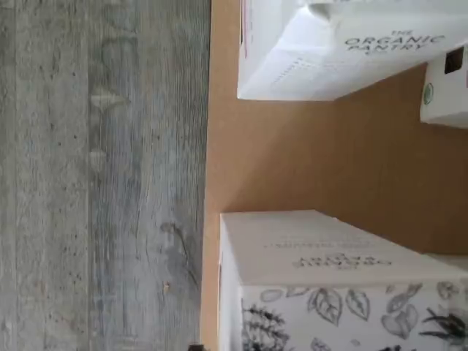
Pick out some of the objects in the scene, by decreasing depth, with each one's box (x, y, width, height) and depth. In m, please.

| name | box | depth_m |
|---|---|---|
| brown cardboard sheet | [201, 0, 267, 351] | 0.302 |
| white cardboard box | [420, 46, 48, 82] | 0.271 |
| white cardboard box | [238, 0, 230, 100] | 0.153 |
| white cardboard box | [218, 211, 250, 140] | 0.121 |

